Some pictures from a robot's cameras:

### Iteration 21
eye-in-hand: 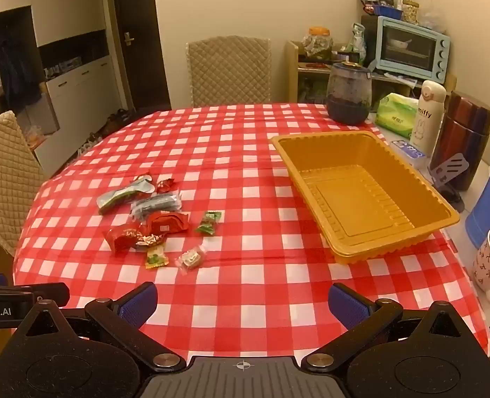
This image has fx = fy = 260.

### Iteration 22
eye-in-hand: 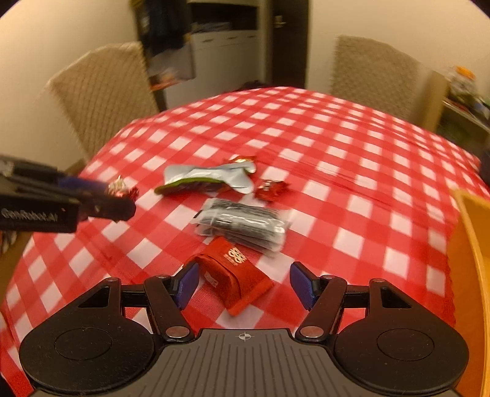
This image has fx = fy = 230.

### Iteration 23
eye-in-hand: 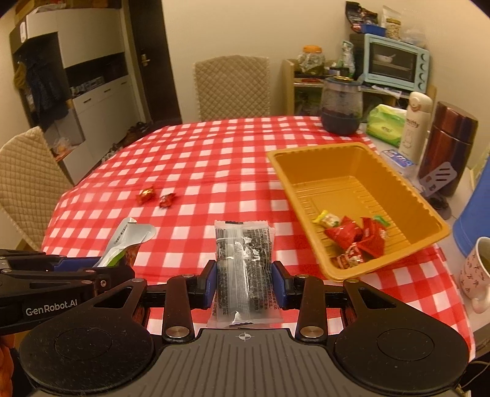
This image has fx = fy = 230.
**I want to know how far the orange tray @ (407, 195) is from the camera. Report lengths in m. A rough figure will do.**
0.30 m

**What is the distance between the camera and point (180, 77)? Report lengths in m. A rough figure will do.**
1.31 m

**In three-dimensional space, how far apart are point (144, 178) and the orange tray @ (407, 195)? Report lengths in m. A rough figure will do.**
0.53 m

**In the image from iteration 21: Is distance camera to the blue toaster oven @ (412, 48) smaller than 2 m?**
yep

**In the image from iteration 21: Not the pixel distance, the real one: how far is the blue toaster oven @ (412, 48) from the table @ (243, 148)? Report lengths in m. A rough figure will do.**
1.18 m

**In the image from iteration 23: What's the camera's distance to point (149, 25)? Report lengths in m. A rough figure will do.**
2.12 m

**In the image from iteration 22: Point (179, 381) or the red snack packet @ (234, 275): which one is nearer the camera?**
point (179, 381)

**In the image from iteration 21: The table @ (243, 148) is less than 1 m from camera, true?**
yep

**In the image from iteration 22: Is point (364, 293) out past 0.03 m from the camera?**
yep

